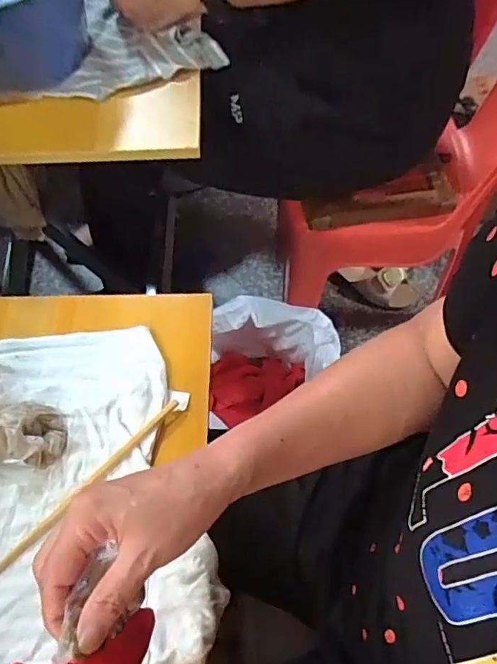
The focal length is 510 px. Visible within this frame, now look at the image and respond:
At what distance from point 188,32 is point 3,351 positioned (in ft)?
1.413

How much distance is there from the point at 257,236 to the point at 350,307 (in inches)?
10.99

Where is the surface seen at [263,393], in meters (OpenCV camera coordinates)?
(0.027, 0.114, 0.880)

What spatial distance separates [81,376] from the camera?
48.2cm

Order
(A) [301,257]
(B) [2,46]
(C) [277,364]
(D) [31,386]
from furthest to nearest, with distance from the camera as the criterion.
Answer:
(C) [277,364] → (A) [301,257] → (B) [2,46] → (D) [31,386]

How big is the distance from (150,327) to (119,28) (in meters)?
0.394

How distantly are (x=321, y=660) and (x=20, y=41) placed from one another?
2.299ft

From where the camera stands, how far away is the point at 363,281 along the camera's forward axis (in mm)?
1121

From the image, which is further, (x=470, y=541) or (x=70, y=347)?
(x=70, y=347)

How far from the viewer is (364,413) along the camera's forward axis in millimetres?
355

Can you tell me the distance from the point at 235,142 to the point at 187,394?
0.415 metres

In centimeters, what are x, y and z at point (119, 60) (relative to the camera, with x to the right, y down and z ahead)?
(-14.9, -30.0, 66.8)

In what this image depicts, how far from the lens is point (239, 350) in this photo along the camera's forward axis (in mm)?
971

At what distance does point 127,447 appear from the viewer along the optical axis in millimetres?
436

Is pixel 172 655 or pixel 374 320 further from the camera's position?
pixel 374 320

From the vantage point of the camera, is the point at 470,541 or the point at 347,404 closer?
the point at 470,541

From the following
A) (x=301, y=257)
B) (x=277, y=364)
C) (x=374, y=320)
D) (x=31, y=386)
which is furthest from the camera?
(x=374, y=320)

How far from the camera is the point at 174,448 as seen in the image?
1.456 feet

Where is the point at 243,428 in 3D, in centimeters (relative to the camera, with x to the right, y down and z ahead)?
(-0.3, 6.6, 32.9)

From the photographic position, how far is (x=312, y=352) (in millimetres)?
792

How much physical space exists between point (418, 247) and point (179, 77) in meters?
0.423

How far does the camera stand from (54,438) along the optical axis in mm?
434

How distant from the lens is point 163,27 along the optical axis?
2.213ft
